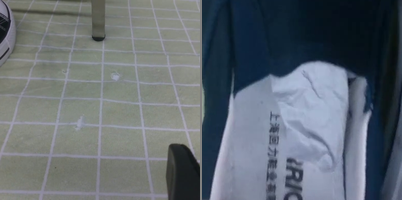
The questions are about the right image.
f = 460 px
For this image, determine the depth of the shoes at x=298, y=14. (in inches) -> 6.3 in
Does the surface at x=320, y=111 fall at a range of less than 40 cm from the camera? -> yes
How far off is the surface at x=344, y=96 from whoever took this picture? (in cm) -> 20.0 cm
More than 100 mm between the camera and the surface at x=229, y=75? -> yes
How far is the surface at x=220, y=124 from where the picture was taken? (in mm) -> 178 mm
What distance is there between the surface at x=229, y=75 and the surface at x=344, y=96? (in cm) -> 5.1 cm
